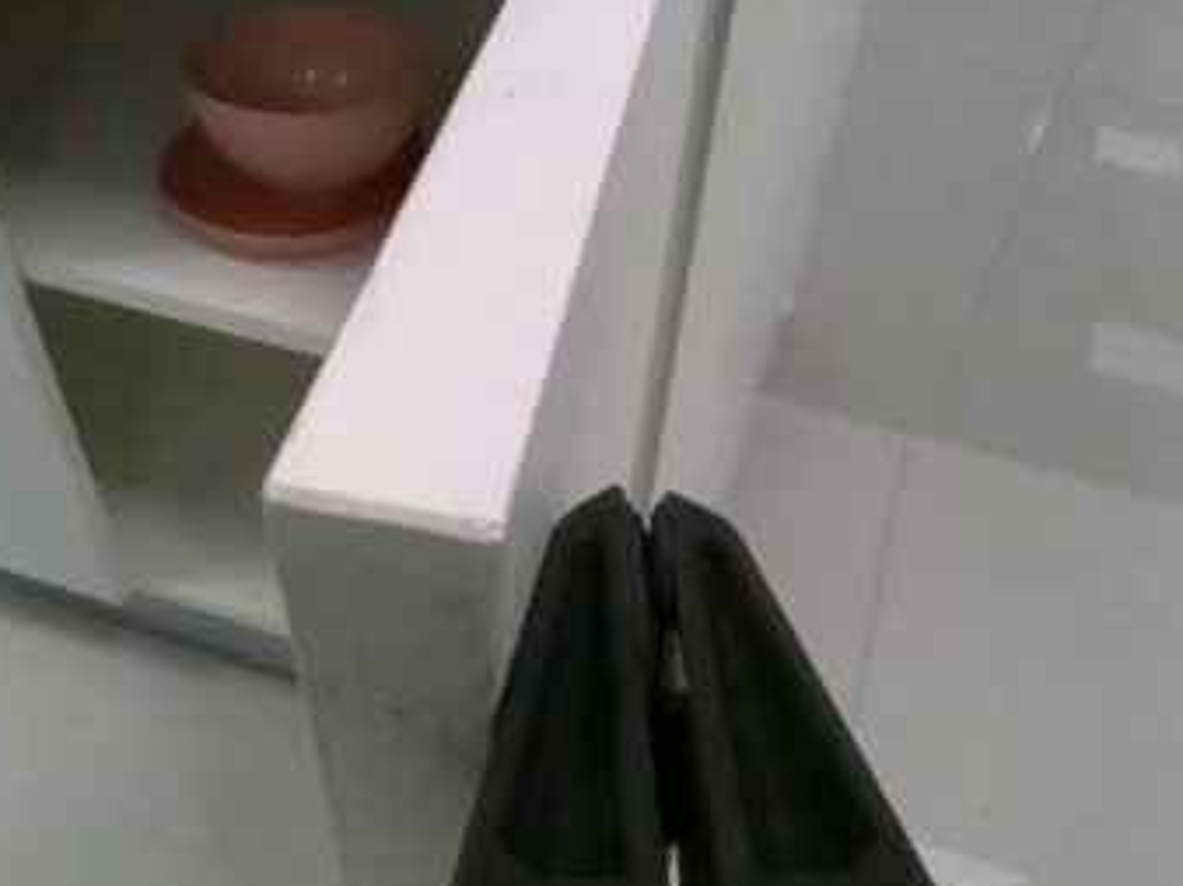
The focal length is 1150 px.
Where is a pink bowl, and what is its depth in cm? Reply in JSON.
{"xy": [302, 85], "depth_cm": 71.8}
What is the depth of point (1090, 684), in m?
0.984
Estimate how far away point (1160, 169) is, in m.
0.925
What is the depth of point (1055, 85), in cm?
89.7
